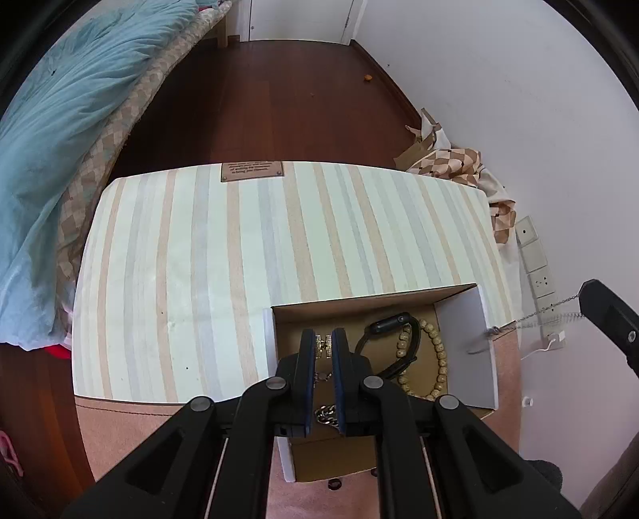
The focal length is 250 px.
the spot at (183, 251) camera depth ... 22.1 cm
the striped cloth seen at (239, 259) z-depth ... 22.9 cm
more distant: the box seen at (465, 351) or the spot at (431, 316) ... the spot at (431, 316)
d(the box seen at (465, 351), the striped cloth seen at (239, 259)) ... 23.7 cm
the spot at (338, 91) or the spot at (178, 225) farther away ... the spot at (338, 91)
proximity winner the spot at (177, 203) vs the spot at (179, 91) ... the spot at (177, 203)
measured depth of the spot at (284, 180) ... 26.9 cm
